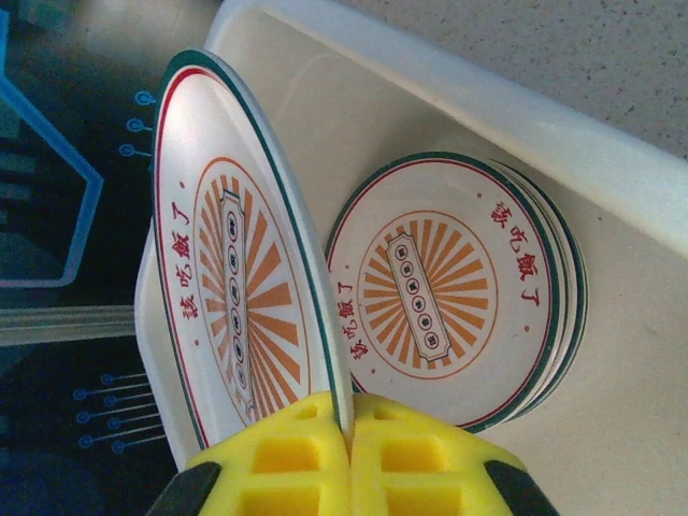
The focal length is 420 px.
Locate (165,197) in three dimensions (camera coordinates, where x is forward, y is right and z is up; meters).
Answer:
(0.193, -0.083, 0.030)

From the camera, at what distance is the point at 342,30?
0.454ft

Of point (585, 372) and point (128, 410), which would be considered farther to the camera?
point (128, 410)

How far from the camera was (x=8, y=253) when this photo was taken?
1.788 feet

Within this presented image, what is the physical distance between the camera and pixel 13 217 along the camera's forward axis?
51.0 cm

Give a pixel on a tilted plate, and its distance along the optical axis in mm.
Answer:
(242, 290), 155 mm

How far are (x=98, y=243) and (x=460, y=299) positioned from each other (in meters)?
0.543

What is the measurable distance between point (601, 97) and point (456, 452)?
0.251 m

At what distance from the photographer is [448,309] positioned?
0.263m

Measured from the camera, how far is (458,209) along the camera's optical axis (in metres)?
0.252

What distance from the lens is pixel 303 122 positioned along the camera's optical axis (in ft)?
0.844

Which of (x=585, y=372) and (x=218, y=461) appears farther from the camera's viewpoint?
(x=585, y=372)

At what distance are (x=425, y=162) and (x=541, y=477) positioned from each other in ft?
0.681

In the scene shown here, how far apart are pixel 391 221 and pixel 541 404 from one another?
150mm

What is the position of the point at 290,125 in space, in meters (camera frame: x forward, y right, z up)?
(0.255, -0.033, 0.083)

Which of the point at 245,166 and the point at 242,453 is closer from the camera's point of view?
the point at 242,453

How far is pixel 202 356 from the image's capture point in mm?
204

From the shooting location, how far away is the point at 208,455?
6.7 cm
